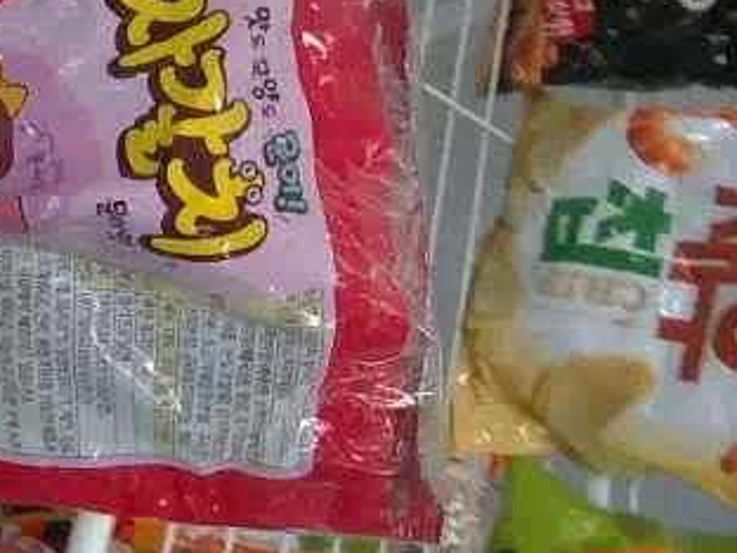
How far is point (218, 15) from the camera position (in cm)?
18.8

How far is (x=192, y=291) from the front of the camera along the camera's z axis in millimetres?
187

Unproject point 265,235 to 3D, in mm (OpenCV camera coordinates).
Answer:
(-21, -9, 191)

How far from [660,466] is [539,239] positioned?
0.10 metres

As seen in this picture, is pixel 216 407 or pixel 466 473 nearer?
pixel 216 407

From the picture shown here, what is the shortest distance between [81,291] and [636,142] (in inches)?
11.19

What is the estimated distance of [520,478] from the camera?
1.289ft

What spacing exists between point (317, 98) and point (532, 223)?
0.758 ft

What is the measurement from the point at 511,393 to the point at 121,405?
0.769ft

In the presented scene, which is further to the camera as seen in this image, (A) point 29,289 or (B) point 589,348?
(B) point 589,348

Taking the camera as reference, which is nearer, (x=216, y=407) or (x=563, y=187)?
(x=216, y=407)

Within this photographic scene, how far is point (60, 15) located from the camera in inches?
7.58

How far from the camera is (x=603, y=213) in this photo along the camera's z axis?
15.44 inches

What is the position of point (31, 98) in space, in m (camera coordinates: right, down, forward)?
(-0.072, -0.038, 0.190)

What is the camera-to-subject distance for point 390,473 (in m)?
0.20

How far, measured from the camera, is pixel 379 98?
200mm

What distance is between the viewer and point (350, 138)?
0.648 ft

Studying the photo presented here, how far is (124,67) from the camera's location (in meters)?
0.19

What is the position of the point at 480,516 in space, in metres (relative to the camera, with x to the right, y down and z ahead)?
(0.047, 0.102, 0.414)

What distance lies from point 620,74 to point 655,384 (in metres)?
0.15

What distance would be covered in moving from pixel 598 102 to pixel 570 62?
2.7 cm
